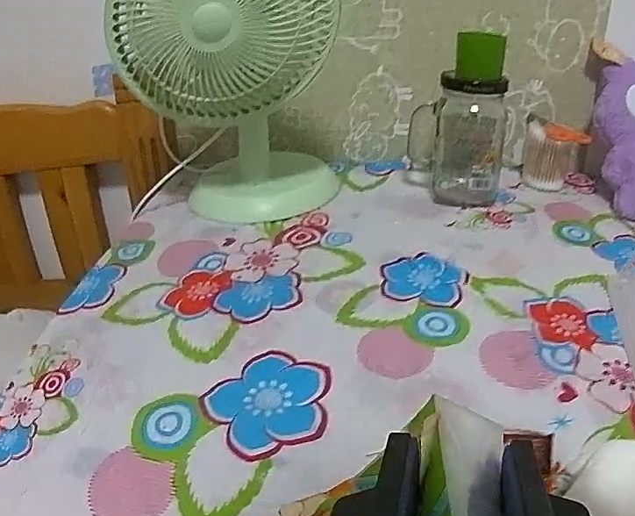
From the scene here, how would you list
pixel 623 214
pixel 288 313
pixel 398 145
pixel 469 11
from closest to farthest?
pixel 288 313
pixel 623 214
pixel 469 11
pixel 398 145

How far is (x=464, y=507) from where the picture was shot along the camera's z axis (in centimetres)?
9.7

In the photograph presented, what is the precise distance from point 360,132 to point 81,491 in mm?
548

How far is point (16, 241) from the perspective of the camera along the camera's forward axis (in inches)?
31.82

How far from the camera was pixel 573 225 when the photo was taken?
52.8 centimetres

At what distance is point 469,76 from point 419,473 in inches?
19.21

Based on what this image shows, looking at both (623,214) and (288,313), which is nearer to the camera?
(288,313)

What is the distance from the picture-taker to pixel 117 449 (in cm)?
30.7

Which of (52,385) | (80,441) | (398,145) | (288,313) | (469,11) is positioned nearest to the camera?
(80,441)

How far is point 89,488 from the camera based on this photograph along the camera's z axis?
0.923 ft

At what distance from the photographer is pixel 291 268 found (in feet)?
1.569

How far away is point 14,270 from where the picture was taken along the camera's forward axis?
833mm

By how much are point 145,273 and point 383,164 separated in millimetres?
343

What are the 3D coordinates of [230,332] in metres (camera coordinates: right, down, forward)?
(-0.067, 0.054, 0.403)

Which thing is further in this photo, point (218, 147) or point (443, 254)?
point (218, 147)

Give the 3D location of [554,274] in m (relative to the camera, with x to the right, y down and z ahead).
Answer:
(0.208, 0.013, 0.445)

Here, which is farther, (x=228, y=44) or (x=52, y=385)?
(x=228, y=44)

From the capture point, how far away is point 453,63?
63.5 centimetres

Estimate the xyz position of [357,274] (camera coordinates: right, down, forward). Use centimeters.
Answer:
(3.4, 1.4, 46.2)

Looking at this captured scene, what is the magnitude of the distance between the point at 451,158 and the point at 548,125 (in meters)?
0.144

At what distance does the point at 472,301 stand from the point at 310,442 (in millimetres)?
186

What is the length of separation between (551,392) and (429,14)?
48.7 cm

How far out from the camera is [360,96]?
67.4 cm
